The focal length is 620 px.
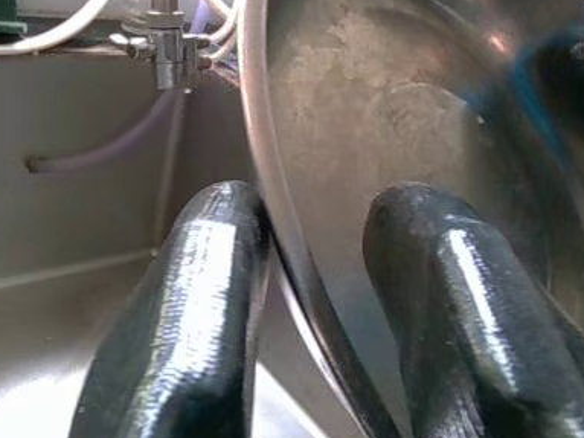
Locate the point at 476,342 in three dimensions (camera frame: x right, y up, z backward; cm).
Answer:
(1.9, -1.2, -6.3)

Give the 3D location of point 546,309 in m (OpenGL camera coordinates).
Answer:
(0.027, -0.009, -0.066)

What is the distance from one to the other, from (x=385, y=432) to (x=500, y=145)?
5.88 inches

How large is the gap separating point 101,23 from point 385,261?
493 millimetres

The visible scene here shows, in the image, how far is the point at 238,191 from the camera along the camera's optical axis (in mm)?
91

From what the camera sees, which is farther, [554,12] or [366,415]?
[554,12]

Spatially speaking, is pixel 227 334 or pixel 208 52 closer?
pixel 227 334

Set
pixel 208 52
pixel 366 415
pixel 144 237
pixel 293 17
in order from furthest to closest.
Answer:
pixel 144 237 > pixel 208 52 > pixel 293 17 > pixel 366 415

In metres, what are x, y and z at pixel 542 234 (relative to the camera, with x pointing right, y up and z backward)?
(0.085, -0.005, -0.211)

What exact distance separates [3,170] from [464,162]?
1.369ft

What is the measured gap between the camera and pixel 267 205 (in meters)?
0.090

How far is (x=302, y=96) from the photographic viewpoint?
0.504 ft

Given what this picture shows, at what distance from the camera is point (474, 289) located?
6.8 cm

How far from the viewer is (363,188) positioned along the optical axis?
0.521 feet

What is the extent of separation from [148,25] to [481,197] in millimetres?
282

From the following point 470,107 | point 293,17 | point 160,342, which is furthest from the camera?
point 470,107

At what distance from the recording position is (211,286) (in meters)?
0.067

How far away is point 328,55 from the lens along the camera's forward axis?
0.165 meters

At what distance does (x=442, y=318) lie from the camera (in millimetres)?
70

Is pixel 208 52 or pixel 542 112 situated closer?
pixel 542 112

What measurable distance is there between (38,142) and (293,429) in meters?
0.315

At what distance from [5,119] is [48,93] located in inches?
1.53

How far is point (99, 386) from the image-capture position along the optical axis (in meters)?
0.061
